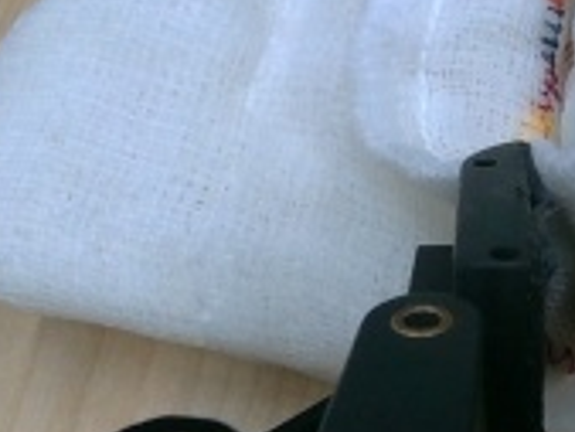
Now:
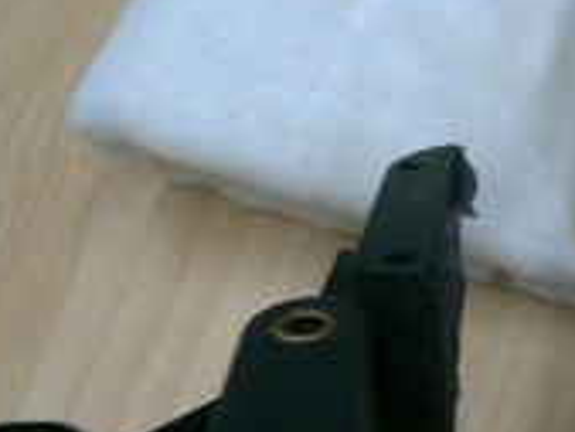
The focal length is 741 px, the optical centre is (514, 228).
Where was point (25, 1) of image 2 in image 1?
out of view
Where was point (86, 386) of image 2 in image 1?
out of view
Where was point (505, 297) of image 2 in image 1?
hidden
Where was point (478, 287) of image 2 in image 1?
hidden
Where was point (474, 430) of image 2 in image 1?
out of view
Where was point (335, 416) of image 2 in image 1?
on the gripper
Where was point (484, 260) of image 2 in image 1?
hidden
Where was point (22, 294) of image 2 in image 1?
out of view
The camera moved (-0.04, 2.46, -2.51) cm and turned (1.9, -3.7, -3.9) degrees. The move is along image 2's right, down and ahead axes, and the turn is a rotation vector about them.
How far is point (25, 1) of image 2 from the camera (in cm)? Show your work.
Same point in image 1: out of view, so can't triangulate
Estimated depth ≈ 20.7 cm
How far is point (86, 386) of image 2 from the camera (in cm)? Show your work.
Same point in image 1: out of view, so can't triangulate
Estimated depth ≈ 14.9 cm
